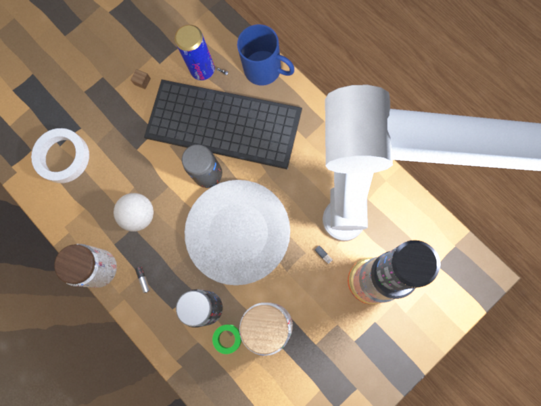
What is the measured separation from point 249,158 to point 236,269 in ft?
0.722

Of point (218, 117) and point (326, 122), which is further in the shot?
point (218, 117)

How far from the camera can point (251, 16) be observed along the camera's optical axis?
2081 mm

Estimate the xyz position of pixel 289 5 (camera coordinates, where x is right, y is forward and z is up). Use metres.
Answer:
(0.077, 2.080, 0.819)

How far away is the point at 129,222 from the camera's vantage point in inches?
36.90

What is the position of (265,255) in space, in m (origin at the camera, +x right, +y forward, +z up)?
(-0.010, 0.964, -0.101)

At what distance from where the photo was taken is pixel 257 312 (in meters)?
0.805

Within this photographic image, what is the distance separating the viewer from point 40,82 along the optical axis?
1080 mm

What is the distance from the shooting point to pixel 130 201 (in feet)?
3.081

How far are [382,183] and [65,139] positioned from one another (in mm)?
656

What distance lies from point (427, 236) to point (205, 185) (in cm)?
43.8

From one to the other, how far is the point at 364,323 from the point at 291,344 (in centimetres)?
14.1

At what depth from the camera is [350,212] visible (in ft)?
2.457

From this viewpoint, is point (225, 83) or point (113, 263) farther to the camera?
point (225, 83)

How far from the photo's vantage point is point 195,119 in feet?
3.347

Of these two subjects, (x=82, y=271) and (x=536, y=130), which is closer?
(x=536, y=130)

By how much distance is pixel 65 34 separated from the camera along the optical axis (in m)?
1.099
